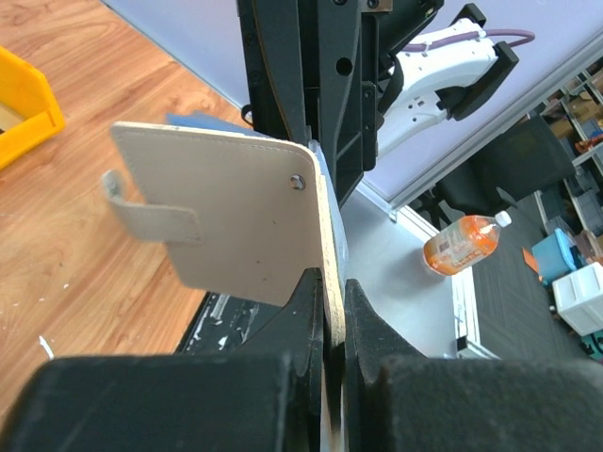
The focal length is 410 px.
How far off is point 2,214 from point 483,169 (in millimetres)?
2581

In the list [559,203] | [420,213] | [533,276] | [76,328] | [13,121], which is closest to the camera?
[76,328]

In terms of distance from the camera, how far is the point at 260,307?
59.3cm

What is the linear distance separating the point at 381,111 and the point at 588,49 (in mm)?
556

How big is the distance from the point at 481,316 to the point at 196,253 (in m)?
2.88

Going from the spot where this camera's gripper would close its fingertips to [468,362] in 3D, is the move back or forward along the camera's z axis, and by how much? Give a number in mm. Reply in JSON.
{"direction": "back", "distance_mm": 116}

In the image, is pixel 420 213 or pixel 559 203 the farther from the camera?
pixel 559 203

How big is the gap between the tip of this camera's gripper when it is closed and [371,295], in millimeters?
628

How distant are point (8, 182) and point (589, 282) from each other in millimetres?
4071

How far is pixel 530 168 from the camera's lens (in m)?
2.37

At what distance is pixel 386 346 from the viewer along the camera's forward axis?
0.265 ft

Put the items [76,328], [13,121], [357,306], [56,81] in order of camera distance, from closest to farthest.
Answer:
1. [357,306]
2. [76,328]
3. [13,121]
4. [56,81]

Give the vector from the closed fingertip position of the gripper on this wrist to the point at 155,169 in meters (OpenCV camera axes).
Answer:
(-0.074, -0.044, 0.028)

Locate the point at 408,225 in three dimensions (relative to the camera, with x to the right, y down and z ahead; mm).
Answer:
(263, -1, 979)

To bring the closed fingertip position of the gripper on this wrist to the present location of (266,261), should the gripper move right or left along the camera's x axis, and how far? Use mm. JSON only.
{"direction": "left", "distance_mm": 29}

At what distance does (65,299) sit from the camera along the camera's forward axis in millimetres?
454

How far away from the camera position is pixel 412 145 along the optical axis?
86.3 centimetres

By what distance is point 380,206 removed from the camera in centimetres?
94.7

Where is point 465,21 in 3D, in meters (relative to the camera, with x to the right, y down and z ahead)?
(0.190, -0.236, 0.452)

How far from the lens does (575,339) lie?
3.49 meters

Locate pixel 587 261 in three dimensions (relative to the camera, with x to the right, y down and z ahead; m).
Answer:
(2.940, 0.363, 3.895)

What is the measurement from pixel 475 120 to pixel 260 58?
2.325 ft

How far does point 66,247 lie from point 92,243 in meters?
0.03

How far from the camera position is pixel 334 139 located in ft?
0.60

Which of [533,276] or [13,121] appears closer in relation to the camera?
[13,121]

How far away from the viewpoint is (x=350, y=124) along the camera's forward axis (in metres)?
0.22

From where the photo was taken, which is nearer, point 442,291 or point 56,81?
point 56,81
